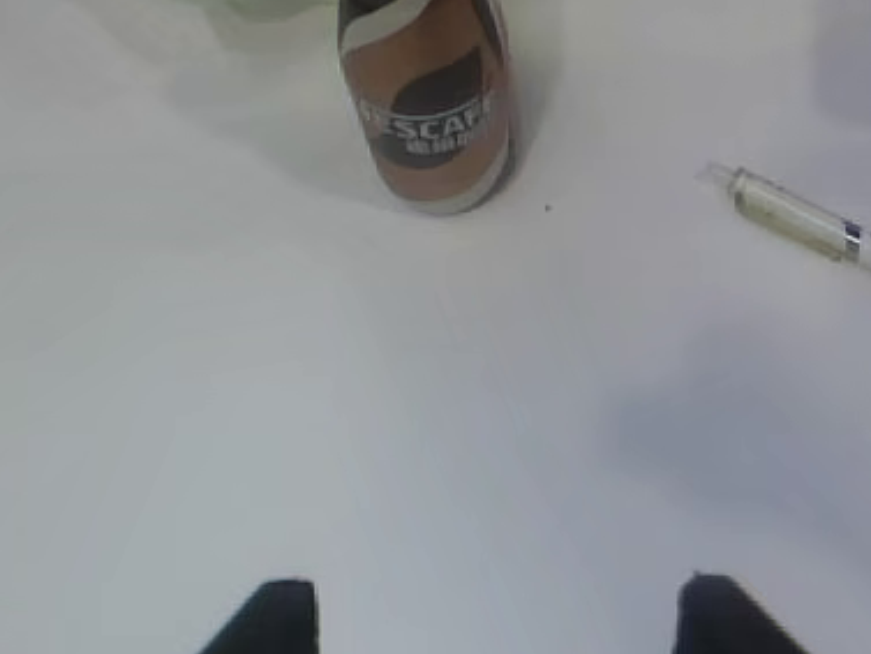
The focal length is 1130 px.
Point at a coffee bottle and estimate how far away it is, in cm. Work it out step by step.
Pixel: (421, 40)
Endpoints: (338, 34), (501, 15)
Span in pixels = √((501 - 338)² + (34 - 15)²) = 164 px
Physical span ≈ 5.4 cm
Distance from the camera = focal length · physical span / span in pixels = 1130 · 5.4 / 164 = 37.2 cm
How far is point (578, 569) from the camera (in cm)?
38.2
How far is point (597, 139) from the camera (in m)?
0.447
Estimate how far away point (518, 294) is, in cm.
42.5
